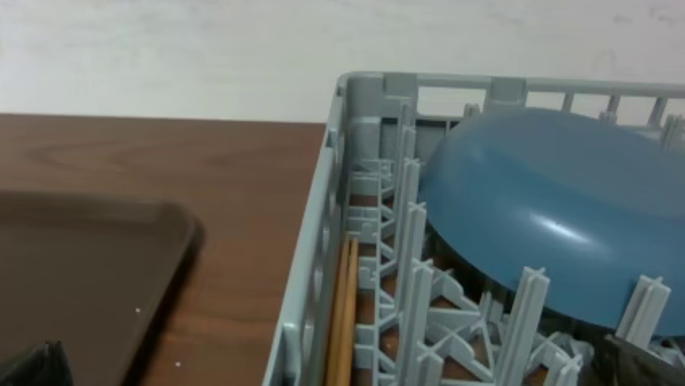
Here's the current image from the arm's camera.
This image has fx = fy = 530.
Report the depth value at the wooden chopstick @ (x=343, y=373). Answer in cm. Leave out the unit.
27.0

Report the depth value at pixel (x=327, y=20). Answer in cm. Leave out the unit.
55.5

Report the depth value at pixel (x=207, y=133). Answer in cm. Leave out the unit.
58.1

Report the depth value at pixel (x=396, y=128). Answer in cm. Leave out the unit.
47.9

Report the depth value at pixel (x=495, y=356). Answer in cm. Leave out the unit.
30.4

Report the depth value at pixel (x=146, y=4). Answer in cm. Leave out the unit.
55.2

